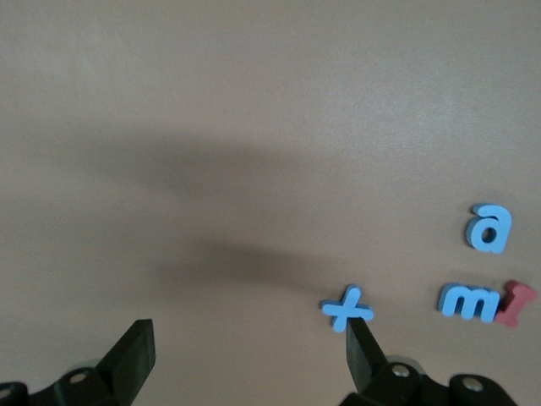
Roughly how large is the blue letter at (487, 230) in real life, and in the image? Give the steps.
True size: about 3.3 cm
Opposite edges: (481, 251), (495, 204)
Size in the image = sqrt((495 - 481)^2 + (251 - 204)^2) = 49 px
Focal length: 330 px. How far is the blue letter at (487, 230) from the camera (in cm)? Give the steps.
Distance from the camera = focal length * true size / size in the image = 330 * 3.3 / 49 = 22.2 cm
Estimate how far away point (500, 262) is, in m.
0.228
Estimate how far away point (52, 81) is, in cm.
22.8
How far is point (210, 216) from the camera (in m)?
0.238
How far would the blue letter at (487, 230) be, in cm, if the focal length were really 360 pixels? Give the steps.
Distance from the camera = focal length * true size / size in the image = 360 * 3.3 / 49 = 24.2 cm
